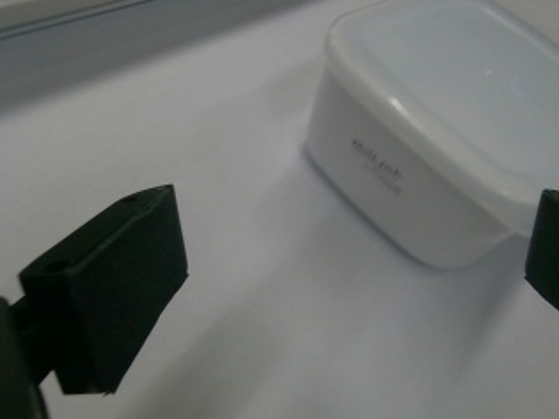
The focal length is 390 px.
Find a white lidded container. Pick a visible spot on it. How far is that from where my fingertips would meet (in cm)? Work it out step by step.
Where the fingertips would meet: at (364, 220), depth ≈ 11.2 cm
White lidded container: at (449, 134), depth ≈ 13.3 cm
Forward = object depth − fingertip depth = 13.3 − 11.2 = 2.1 cm
Right of the fingertips ≈ 3.1 cm
Down from the fingertips ≈ -2.9 cm
Straight-line distance = √(forward² + right² + down²) = √(2.1² + 3.1² + (-2.9)²) = 4.7 cm
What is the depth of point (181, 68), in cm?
20.8
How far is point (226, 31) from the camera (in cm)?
23.6
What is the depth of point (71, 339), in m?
0.06
